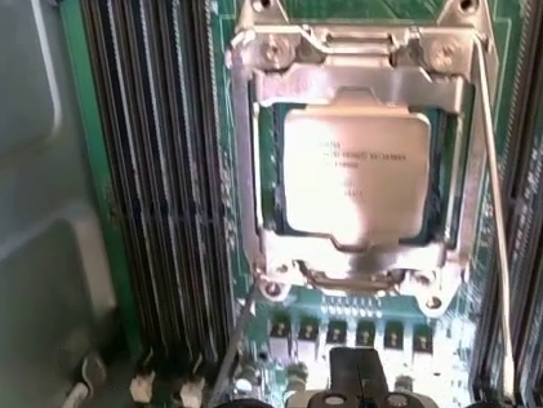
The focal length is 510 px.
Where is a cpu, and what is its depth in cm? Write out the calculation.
Position in the image: (352, 172)
Edges: (283, 177), (428, 177)
Size in the image = 428 - 283 = 145 px
Physical size ≈ 4.4 cm
Depth = focal length · physical size / size in the image = 510 · 4.4 / 145 = 15.5 cm
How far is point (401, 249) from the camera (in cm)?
16.2
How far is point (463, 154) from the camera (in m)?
0.149
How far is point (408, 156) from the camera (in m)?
0.148
